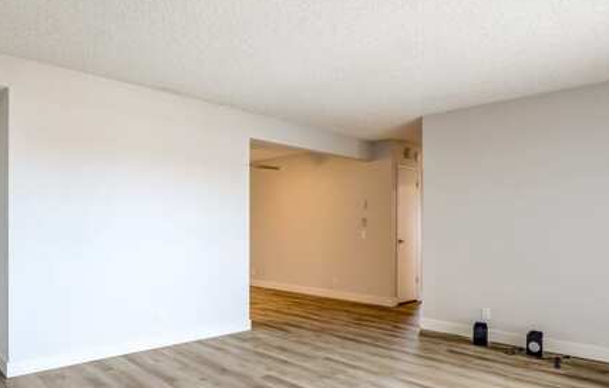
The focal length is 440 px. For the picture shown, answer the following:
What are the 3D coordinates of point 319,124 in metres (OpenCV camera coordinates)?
(0.17, -0.95, 6.18)

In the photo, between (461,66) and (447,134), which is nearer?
(461,66)

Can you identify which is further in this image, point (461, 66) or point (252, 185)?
point (252, 185)

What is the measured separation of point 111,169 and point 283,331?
276 cm

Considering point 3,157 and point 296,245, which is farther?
point 296,245

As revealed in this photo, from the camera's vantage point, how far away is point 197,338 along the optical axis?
4.69 meters

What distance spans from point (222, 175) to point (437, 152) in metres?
2.65

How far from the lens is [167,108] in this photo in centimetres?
456

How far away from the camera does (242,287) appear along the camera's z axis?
528cm

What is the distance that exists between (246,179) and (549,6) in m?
3.38

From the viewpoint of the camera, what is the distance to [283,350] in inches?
175

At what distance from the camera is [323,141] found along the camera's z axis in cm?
648

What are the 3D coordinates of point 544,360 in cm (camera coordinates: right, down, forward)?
(228, 162, 450)

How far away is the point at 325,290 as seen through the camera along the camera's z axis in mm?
7980

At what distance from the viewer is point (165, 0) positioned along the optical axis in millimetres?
2719

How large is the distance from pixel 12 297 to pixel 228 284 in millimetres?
2342

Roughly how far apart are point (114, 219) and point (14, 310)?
1164mm

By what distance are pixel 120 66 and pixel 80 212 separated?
137 cm

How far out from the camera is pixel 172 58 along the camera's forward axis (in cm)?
365

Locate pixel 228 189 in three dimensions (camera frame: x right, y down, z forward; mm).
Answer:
(-924, -47, 5177)

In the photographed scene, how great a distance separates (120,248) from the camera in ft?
13.5

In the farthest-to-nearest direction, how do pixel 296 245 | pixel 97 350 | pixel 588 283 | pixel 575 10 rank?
pixel 296 245, pixel 588 283, pixel 97 350, pixel 575 10

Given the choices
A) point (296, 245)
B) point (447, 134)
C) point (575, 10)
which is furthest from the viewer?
point (296, 245)
